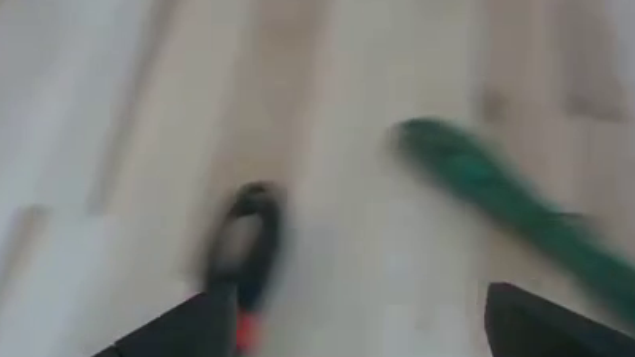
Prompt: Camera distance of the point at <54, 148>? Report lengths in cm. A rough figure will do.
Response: 27 centimeters

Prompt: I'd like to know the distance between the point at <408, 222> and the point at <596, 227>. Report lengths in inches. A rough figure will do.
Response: 3 inches

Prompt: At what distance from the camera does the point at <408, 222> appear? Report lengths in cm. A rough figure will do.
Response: 24 centimeters

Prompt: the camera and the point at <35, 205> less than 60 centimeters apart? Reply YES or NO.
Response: YES

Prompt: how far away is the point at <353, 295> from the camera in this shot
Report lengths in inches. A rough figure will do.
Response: 9 inches

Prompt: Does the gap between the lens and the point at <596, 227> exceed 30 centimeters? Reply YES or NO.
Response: NO

